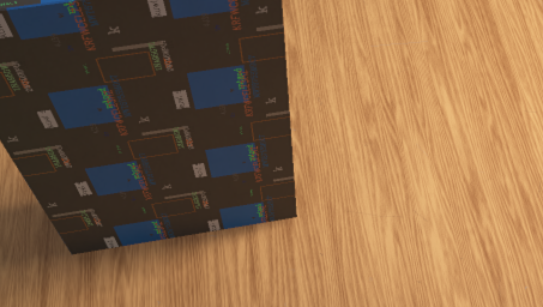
### Estimate the distance from the camera to the point at (452,288). No need to be exact.
approximately 602 millimeters

### Need the farther of the box at (130,71) and the point at (115,242) from the camera.
the point at (115,242)

### Report the depth value at the point at (288,137). No need to be exact.
approximately 550 millimeters

### distance from camera to the point at (106,79)? No need to be exact.
approximately 474 millimeters

### The point at (115,242) to the box at (130,71), how far? No need to be exact.
approximately 210 millimeters

